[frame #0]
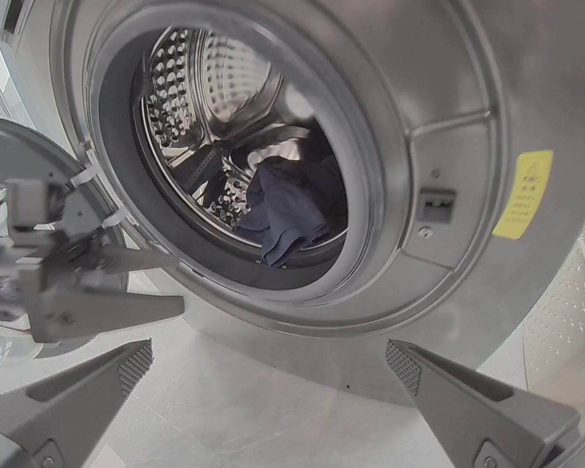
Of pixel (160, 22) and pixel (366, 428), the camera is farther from pixel (366, 428).
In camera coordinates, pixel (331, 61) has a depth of 110 millimetres.
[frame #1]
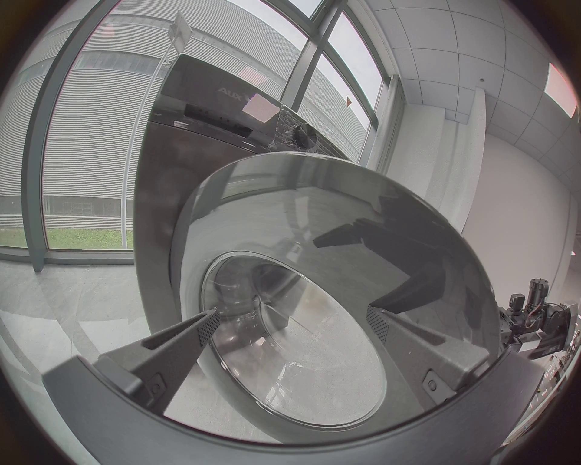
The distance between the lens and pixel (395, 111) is 1705 millimetres.
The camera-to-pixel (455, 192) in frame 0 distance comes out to 130 millimetres.
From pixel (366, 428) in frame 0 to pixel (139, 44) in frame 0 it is 652 millimetres.
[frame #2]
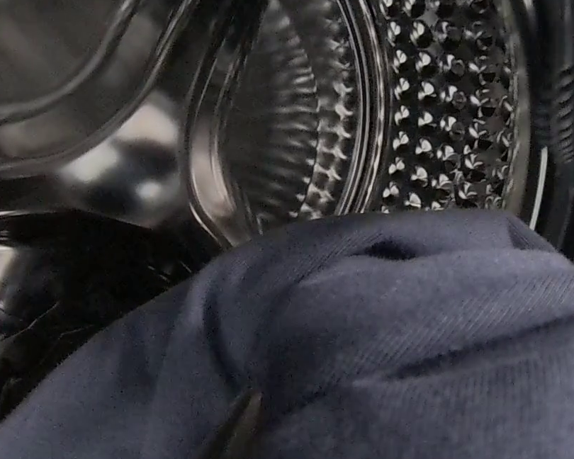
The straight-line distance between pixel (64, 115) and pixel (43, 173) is 43 millimetres.
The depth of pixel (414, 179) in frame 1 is 2093 millimetres.
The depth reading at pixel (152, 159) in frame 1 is 173 millimetres.
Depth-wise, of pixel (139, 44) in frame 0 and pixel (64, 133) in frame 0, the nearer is pixel (139, 44) in frame 0.
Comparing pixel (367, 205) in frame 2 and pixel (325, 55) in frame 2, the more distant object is pixel (367, 205) in frame 2.
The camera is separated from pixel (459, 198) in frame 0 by 131 millimetres.
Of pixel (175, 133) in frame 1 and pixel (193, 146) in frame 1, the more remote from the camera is pixel (193, 146) in frame 1.
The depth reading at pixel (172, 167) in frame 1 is 198 millimetres.
